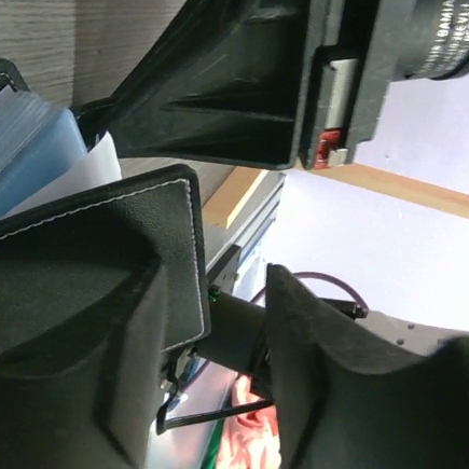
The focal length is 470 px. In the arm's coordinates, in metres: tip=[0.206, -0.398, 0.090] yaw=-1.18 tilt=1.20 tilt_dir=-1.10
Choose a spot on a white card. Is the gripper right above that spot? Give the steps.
White card: pixel (87, 171)
Where the gripper would land: (22, 208)
Offset right in the image ≈ 0.001 m
Offset up in the image ≈ 0.027 m
Image right, in the arm's axes = (cos(yaw), sin(yaw)) = (cos(-1.18), sin(-1.18)) = (0.381, -0.925)
Image up, in the arm's axes = (-sin(yaw), cos(yaw)) = (0.925, 0.381)
Move = offset right * image right + offset up * image up = 0.001 * (0.381, -0.925) + 0.027 * (0.925, 0.381) = (0.025, 0.009) m
Target = tip + move = (0.206, -0.398) + (0.025, 0.009) = (0.231, -0.389) m
Distance to move = sqrt(0.025^2 + 0.009^2) = 0.027 m
Lined up (within 0.02 m)? 0.027 >= 0.02, so no
